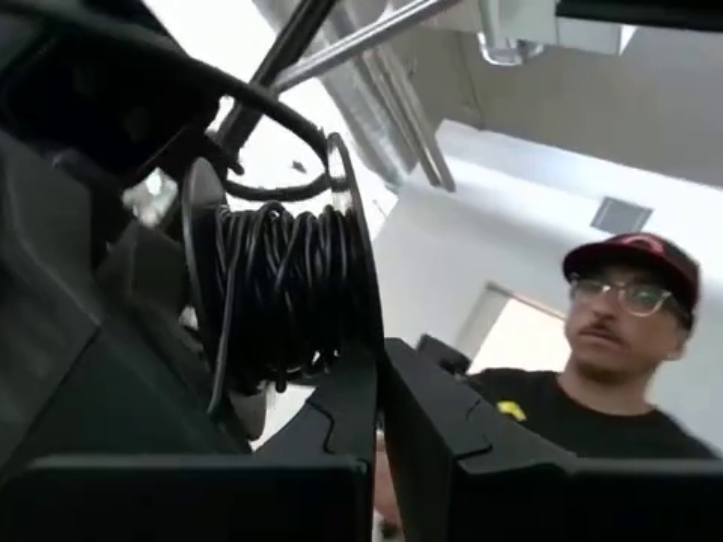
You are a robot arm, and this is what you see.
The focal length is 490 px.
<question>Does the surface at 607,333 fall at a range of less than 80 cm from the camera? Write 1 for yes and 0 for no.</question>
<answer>1</answer>
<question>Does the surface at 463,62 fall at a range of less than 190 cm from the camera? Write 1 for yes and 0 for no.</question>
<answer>0</answer>
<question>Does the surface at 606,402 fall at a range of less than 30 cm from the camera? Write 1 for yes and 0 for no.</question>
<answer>0</answer>
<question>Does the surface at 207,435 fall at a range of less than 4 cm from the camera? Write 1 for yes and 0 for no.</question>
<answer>0</answer>
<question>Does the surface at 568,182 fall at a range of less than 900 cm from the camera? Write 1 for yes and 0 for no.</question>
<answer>1</answer>
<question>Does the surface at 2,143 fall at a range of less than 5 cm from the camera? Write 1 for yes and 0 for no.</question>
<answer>0</answer>
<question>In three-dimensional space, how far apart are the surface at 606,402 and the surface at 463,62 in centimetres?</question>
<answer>315.8 cm</answer>
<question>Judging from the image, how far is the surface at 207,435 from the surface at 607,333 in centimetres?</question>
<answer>67.8 cm</answer>
